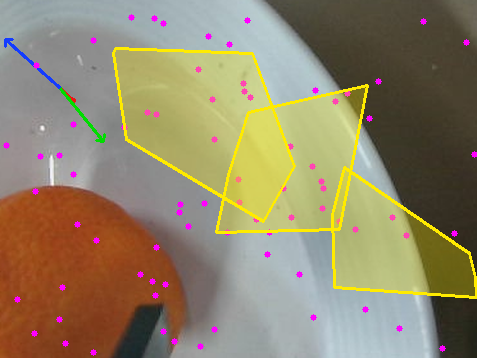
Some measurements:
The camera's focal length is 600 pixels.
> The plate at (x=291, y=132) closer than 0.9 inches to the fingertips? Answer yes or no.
No
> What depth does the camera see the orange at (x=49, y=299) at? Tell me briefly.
About 6.6 inches.
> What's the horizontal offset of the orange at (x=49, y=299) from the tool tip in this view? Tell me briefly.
Should be 3.0 inches left.
